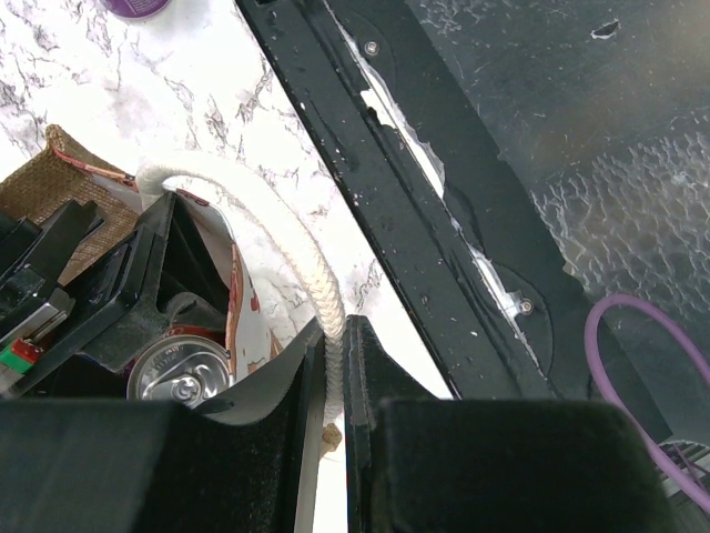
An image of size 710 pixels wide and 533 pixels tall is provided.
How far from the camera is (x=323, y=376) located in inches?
5.00

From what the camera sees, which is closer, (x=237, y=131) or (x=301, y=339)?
(x=301, y=339)

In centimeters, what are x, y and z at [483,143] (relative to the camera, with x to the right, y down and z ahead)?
(9.9, -10.3, 34.6)

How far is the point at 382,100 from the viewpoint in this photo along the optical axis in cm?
35.2

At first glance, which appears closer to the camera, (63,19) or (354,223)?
(354,223)

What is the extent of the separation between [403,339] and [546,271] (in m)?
0.122

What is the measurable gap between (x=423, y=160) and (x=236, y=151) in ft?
0.488

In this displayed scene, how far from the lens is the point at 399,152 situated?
0.348 m

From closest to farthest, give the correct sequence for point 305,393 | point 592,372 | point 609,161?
point 305,393
point 592,372
point 609,161

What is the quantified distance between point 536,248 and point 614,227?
6.5 centimetres

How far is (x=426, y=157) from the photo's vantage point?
0.345m

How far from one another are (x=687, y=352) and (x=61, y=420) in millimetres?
401

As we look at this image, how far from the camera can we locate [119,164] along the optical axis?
13.60 inches

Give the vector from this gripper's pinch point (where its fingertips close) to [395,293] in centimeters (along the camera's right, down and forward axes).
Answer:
(3.5, -0.2, 18.3)

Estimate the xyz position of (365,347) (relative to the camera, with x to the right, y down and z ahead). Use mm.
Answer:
(2, 19, 111)

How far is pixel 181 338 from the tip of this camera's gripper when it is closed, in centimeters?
10.5

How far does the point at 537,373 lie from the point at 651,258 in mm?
129

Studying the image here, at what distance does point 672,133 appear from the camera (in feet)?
1.144

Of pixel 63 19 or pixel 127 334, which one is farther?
pixel 63 19

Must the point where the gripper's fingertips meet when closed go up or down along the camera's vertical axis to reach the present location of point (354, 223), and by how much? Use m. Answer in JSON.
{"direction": "up", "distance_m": 0.056}

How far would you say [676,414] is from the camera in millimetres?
320

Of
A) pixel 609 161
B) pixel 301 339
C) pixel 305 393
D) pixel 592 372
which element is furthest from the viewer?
pixel 609 161

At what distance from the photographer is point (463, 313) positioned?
1.088 feet

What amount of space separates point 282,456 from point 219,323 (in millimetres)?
154

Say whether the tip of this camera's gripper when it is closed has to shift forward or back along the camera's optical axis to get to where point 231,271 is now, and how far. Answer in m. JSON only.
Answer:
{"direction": "forward", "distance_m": 0.059}

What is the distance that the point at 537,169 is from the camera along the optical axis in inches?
13.55

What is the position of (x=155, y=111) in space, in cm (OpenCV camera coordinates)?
(-16.5, -13.1, 35.1)
